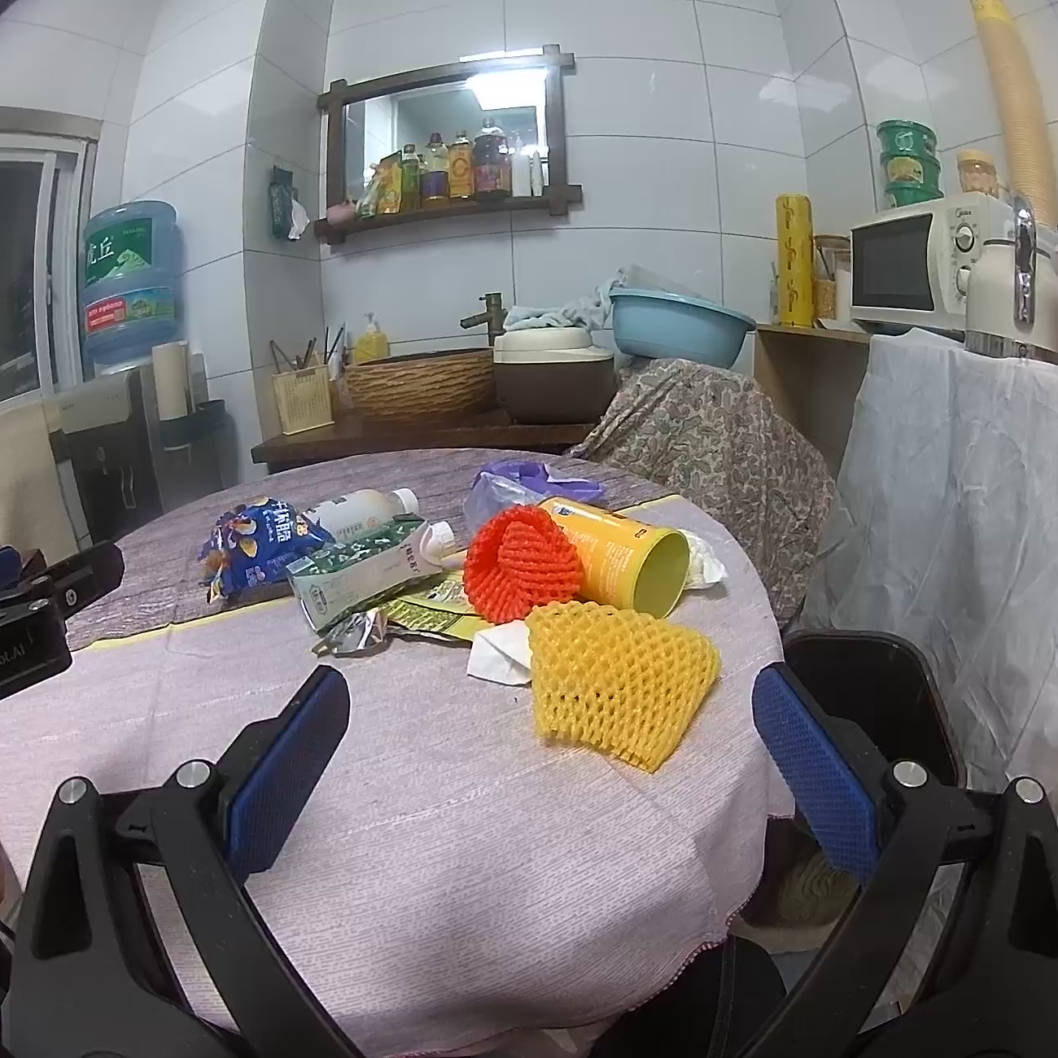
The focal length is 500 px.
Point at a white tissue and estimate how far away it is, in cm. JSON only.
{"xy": [500, 652], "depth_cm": 30.0}
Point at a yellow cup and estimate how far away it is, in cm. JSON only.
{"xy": [636, 567], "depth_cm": 31.1}
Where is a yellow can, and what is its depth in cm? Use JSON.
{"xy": [794, 229], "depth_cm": 98.8}
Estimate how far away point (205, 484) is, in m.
1.019
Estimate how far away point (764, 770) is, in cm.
23.5
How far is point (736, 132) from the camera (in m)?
1.047
